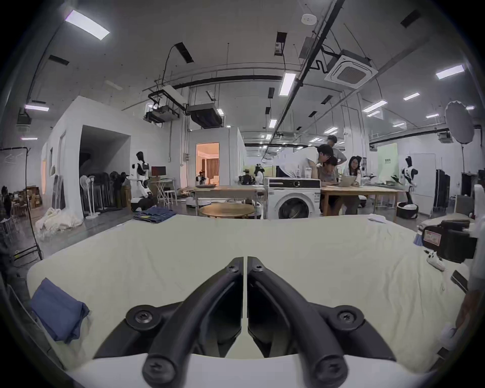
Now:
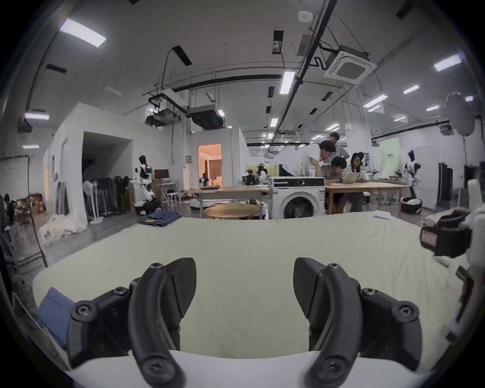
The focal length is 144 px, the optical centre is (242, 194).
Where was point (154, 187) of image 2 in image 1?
[150, 184]
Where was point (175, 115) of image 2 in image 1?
[174, 112]
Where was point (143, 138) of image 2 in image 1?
[141, 134]
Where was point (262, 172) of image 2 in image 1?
[259, 172]
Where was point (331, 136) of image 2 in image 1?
[328, 139]
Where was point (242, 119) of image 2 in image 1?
[241, 119]
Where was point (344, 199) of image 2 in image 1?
[340, 202]
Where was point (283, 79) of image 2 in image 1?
[283, 81]
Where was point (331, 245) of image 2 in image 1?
[324, 246]
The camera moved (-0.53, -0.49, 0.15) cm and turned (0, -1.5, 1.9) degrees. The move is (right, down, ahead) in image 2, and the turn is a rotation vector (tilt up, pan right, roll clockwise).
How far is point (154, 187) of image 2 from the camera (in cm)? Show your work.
Same point in image 1: (150, 184)
Lens distortion: too large to triangulate
Depth: about 395.6 cm
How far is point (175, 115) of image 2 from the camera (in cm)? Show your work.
Same point in image 1: (174, 112)
Lens distortion: too large to triangulate
Depth: about 481.9 cm
